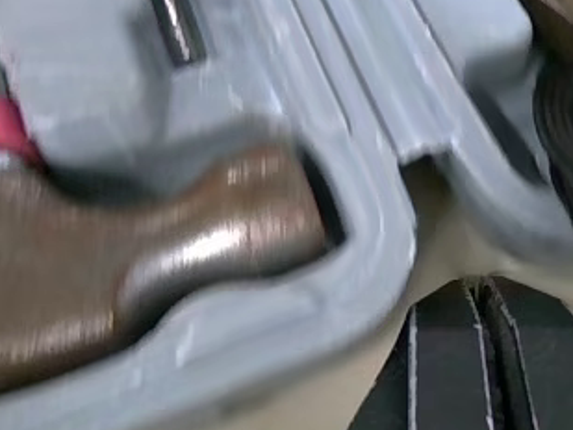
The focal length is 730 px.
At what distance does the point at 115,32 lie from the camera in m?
0.109

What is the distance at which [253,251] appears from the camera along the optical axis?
0.291 ft

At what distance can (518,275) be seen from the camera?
0.318ft

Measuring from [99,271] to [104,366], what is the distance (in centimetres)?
1.1

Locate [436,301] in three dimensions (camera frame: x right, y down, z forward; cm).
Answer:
(1.9, 1.1, 9.1)

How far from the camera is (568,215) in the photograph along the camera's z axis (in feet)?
0.286

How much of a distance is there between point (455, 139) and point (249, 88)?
30mm

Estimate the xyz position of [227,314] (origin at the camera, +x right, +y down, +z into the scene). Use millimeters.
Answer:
(-7, 12, 86)

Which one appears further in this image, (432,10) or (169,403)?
(432,10)

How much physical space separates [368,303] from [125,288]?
2.9cm

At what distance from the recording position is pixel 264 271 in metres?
0.089

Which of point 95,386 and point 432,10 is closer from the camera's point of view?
point 95,386

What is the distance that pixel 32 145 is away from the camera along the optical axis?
10.2 cm

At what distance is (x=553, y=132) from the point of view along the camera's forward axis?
94 mm

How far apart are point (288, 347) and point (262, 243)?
1.3 centimetres

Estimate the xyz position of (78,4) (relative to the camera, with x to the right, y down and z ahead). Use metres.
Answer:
(-0.029, -0.030, 0.111)

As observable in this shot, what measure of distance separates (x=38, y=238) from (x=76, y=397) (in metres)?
0.020

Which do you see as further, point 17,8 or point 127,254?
point 17,8

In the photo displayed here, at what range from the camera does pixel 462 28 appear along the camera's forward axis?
103 millimetres

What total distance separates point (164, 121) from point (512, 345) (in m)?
0.056

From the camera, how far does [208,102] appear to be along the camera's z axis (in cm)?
10.3
